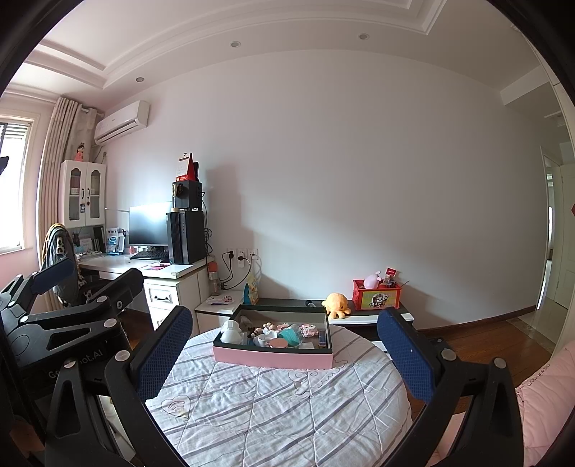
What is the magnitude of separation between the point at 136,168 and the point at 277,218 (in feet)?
4.972

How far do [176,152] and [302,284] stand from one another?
1.541m

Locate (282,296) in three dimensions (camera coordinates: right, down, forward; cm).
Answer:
(-0.4, 38.5, 166.3)

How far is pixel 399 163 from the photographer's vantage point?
4.698ft

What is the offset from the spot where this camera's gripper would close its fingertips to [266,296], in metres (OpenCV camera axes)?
(-0.129, 0.347, 1.551)

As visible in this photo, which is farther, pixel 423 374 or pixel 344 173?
pixel 344 173

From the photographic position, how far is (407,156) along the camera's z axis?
4.644ft

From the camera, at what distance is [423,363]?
0.070 m

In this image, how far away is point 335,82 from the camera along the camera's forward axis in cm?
141.3

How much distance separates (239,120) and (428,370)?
6.148ft

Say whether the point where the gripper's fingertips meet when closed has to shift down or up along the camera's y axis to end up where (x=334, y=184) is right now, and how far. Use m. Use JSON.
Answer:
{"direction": "up", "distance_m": 0.483}

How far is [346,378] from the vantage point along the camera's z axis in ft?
1.293

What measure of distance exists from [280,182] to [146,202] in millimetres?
1257

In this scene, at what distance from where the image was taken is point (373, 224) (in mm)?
1511

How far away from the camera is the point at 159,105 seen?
1627mm

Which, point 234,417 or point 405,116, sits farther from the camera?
point 405,116

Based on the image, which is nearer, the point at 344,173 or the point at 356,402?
the point at 356,402

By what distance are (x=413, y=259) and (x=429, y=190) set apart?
55.8 centimetres

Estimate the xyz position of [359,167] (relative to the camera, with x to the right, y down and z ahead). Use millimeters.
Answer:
(558, -578, 1481)

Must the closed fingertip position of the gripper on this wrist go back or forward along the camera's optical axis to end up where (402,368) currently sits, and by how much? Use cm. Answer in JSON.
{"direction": "back", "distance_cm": 4.4}

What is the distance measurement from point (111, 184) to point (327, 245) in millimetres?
2297

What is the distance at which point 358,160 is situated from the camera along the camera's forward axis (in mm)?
1477

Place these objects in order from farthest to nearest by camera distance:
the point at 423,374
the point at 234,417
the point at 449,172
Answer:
the point at 449,172 > the point at 234,417 > the point at 423,374

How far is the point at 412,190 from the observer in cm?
144.0

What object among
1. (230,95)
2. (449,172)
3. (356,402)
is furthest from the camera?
(230,95)

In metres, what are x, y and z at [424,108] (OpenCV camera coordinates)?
(1.207, -1.176, 1.329)

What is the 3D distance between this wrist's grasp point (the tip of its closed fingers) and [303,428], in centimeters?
29.9
